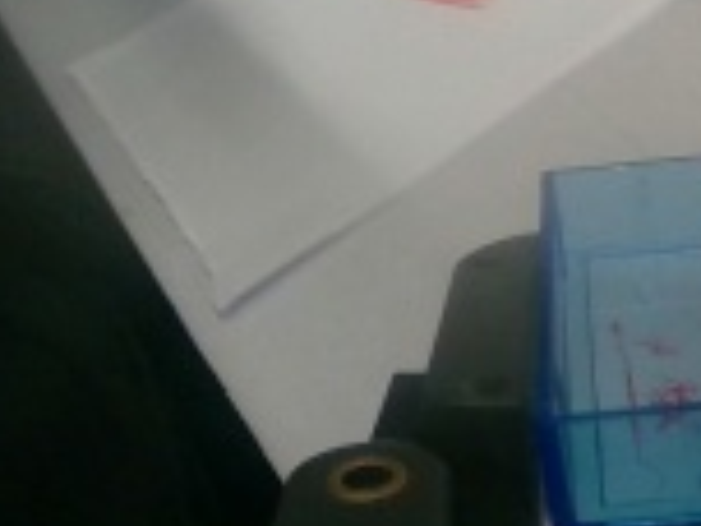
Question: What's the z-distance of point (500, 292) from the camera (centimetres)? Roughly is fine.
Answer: 10 cm.

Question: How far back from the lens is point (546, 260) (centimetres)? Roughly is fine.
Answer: 11 cm.

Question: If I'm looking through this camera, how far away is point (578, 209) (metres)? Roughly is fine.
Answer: 0.13 m.

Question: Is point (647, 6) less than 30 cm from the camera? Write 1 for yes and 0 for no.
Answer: 1

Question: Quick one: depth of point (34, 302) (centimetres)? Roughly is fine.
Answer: 29 cm.

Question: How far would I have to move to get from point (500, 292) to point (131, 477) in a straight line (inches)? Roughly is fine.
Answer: 7 in.

